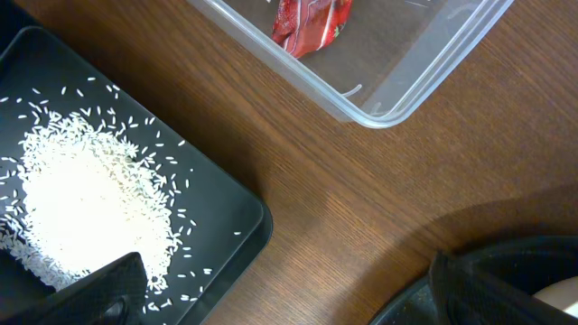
Tell me whether the jaws would still fall short of the shallow black tray at pixel x=41, y=64 once pushed 30 cm along their axis.
A: Yes
B: No
=> B
To grab the shallow black tray at pixel x=41, y=64, do I steer left or right?
A: right
B: left
=> B
in gripper-cam coordinates, is the shallow black tray at pixel x=41, y=64 an up move or a down move?
A: down
B: up
=> B
